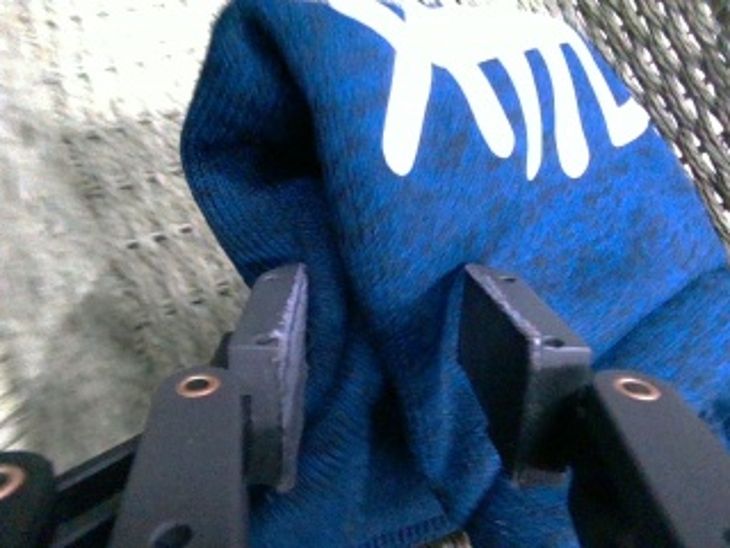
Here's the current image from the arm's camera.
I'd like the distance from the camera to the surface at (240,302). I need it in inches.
I'd estimate 7.5 inches.
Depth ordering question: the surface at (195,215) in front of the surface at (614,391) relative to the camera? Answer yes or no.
no
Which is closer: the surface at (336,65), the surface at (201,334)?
Going with the surface at (336,65).
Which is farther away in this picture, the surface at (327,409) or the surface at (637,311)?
The surface at (637,311) is further away.
